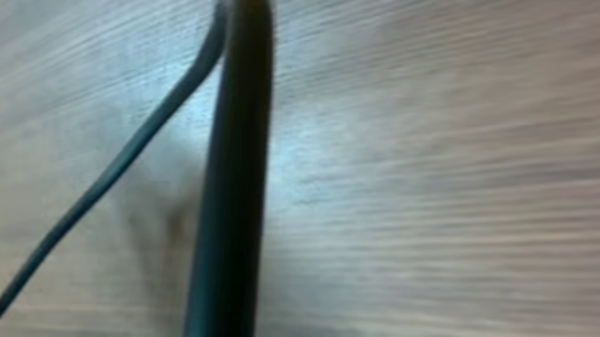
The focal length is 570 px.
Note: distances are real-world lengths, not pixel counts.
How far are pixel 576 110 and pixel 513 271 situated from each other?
1.78 inches

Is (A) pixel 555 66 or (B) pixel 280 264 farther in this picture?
(B) pixel 280 264

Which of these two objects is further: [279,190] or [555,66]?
[279,190]

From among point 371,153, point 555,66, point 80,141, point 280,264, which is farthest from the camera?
point 80,141

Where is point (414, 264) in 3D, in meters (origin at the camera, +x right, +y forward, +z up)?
(0.034, 0.179, -0.030)

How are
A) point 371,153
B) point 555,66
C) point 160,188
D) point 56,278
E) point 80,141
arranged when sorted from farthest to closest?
point 56,278 > point 80,141 > point 160,188 > point 371,153 > point 555,66

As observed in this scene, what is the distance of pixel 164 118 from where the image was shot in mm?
223

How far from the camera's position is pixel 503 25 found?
161 mm

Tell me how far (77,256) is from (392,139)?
167mm

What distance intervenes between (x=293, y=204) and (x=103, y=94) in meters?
0.103

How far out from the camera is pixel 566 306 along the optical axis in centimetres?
16.0

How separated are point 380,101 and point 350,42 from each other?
21mm

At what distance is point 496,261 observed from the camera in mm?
167

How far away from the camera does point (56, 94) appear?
0.255 metres

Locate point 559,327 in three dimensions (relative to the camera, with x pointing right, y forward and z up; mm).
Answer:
(68, 161, -43)

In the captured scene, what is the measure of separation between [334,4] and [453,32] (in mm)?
37

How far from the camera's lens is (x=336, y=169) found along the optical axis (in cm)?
18.8

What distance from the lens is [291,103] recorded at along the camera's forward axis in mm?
194

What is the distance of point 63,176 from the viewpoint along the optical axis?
0.260m

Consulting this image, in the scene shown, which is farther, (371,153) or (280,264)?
(280,264)

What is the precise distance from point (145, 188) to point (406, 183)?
0.365ft

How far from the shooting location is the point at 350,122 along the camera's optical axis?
0.184 metres

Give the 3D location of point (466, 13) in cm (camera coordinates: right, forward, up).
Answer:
(4.4, 16.5, 4.1)
